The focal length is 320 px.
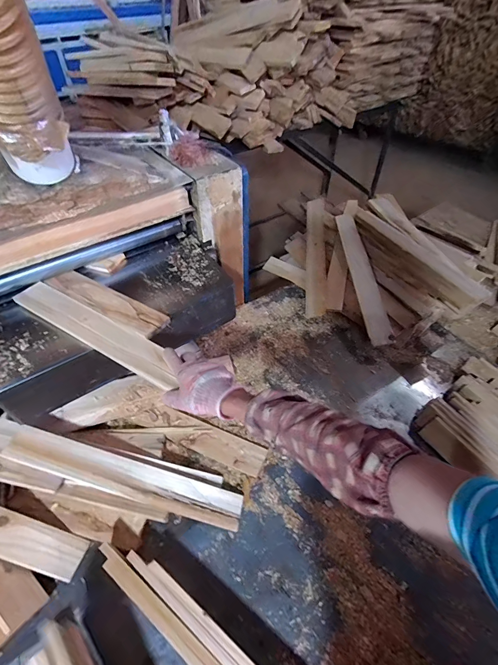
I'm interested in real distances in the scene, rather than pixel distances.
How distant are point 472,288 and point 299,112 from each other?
1.036 metres

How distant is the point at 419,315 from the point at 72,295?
2.913 ft

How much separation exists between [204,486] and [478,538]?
21.32 inches

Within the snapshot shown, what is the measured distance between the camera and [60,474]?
643 millimetres

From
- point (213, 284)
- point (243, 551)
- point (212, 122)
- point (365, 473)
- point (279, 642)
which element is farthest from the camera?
point (212, 122)

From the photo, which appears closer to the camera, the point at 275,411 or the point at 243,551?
the point at 275,411

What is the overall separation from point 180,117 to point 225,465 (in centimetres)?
116.8

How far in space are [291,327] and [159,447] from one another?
0.519m

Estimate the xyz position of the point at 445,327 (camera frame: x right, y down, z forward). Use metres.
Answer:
(0.612, -0.015, 1.009)

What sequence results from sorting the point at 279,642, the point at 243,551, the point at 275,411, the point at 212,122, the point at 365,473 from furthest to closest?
the point at 212,122 → the point at 243,551 → the point at 279,642 → the point at 275,411 → the point at 365,473

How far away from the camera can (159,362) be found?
23.88 inches

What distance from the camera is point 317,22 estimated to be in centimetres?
121.7

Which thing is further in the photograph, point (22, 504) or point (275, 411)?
point (22, 504)

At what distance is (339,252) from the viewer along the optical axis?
1079 millimetres

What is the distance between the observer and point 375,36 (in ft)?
4.304

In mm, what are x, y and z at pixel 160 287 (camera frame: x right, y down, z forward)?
(-207, -106, 758)

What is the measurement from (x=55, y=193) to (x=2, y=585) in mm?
708

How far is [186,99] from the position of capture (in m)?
1.122

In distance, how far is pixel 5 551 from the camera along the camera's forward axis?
1.898 feet

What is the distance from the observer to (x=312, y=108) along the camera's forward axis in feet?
4.568

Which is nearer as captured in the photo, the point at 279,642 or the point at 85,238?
the point at 279,642

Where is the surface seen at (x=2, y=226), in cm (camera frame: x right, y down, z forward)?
(-45.6, -19.6, 59.9)

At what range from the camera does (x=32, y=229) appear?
24.01 inches
